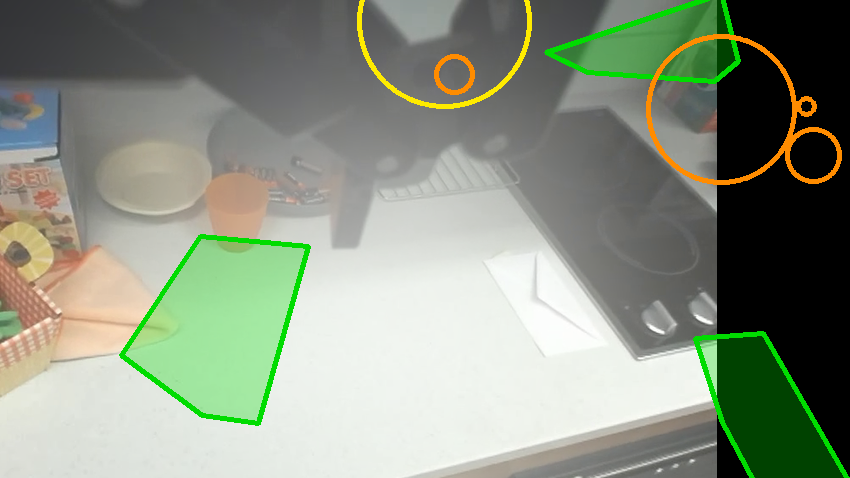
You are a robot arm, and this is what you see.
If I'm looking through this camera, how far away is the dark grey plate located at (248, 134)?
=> It's about 94.9 cm away.
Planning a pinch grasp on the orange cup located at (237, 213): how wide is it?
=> Something like 7.2 cm.
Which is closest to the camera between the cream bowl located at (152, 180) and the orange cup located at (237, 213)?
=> The orange cup is closest.
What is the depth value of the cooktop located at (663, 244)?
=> Estimated at 90.3 cm.
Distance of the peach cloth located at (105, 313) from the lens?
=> Close to 71.0 cm.
